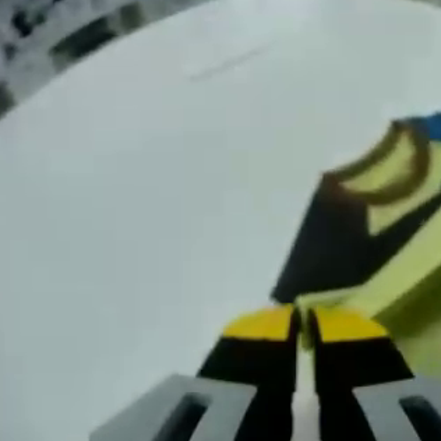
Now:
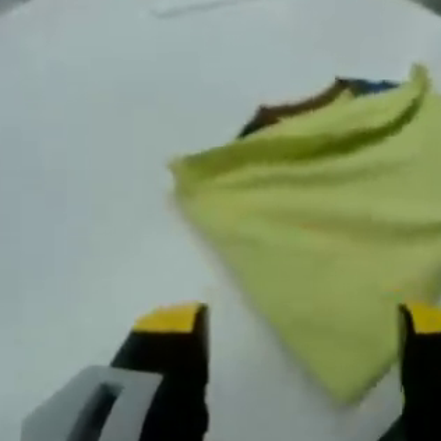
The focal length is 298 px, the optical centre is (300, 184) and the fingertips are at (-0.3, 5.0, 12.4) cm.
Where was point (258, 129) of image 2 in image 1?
[326, 201]
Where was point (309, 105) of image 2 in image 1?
[369, 160]
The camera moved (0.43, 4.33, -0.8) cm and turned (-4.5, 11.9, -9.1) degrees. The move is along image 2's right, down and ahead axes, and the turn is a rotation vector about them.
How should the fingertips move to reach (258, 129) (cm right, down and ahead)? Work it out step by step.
Match in image 1: (326, 201)
Lens distortion: small
Corrected for the turn = (326, 201) rotated by (4.5, -11.9, 9.1) degrees = (263, 177)
Parallax in y = 177 - 129 = 48 px
Pixels from centre = 177 - 184 = -7 px
Depth = (focal length · move down - pixels from centre · move ahead) / parallax = (298 · 4.33 - (-7) · (-0.8)) / 48 = (1290.34 - 5.6) / 48 = 1284.74 / 48 = 26.8 cm
Right of the camera ≈ -3.8 cm
Down from the camera ≈ -5.1 cm
From the fingertips = (right, down, depth) - fingertips = (-3.8, -5.1, 26.8) - (-0.3, 5.0, 12.4) = (-3.5, -10.1, 14.4) cm
If I closed now, would that point be between the fingertips? no
